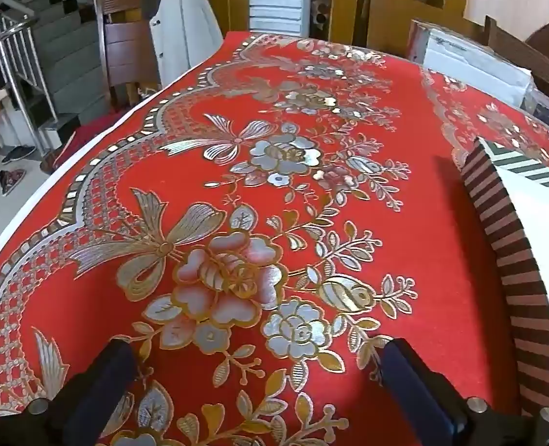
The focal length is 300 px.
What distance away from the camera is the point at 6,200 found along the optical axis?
126.6 cm

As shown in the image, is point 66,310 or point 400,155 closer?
point 66,310

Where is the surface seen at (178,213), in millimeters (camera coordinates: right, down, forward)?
(-53, -6, 160)

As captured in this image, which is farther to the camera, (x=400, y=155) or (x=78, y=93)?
(x=78, y=93)

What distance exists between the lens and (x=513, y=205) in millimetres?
132

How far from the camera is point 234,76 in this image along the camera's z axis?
12.26 inches

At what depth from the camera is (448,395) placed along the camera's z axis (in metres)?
0.064

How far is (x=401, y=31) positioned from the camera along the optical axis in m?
0.725

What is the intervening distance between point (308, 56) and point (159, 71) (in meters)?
0.717

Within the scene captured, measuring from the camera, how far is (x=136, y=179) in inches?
7.13

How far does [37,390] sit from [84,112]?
2224 millimetres

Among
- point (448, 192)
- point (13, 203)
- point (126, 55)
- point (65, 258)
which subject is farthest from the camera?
point (13, 203)

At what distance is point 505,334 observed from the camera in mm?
116

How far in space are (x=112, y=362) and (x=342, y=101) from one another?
0.926 feet

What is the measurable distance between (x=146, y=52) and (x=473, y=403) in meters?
1.131

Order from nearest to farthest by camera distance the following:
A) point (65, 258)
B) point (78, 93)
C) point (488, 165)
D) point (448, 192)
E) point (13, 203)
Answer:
point (65, 258), point (488, 165), point (448, 192), point (13, 203), point (78, 93)

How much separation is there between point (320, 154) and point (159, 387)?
0.172 metres

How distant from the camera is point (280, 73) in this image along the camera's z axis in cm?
32.1

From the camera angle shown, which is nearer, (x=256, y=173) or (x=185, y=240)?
(x=185, y=240)

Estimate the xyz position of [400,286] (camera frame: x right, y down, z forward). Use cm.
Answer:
(6.2, 3.0, 13.4)

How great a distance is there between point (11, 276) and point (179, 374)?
125mm

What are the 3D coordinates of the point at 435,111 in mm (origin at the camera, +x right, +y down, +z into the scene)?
(182, -130, 289)

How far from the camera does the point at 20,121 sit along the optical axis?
145.3cm
